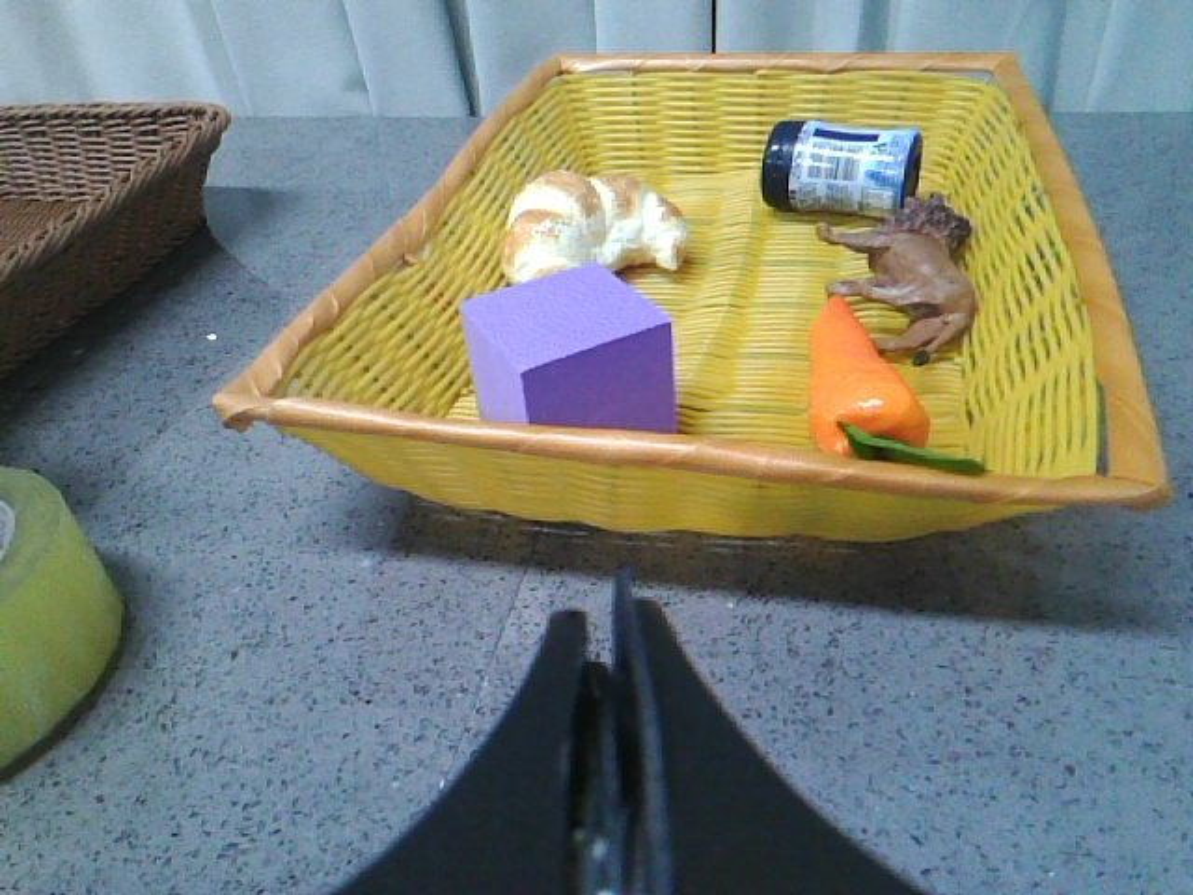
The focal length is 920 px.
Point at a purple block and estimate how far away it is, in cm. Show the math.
Position in the image: (569, 345)
Opposite edges: (468, 347), (671, 347)
Span in pixels = 671 - 468 = 203 px
True span: about 7.6 cm
Depth = focal length * true span / span in pixels = 920 * 7.6 / 203 = 34.4 cm
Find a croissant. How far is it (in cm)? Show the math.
Position in the image: (569, 219)
Opposite edges: (508, 229), (679, 214)
Span in pixels = sqrt((679 - 508)^2 + (229 - 214)^2) = 172 px
True span: about 9.1 cm
Depth = focal length * true span / span in pixels = 920 * 9.1 / 172 = 48.7 cm
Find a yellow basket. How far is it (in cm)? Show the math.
Position in the image: (366, 377)
Opposite edges: (317, 297), (1119, 297)
Span in pixels = 1119 - 317 = 802 px
True span: about 29.6 cm
Depth = focal length * true span / span in pixels = 920 * 29.6 / 802 = 34.0 cm
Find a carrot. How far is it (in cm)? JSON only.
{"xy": [860, 390], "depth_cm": 32.0}
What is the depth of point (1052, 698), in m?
0.279
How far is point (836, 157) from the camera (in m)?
0.489
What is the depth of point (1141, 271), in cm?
47.2
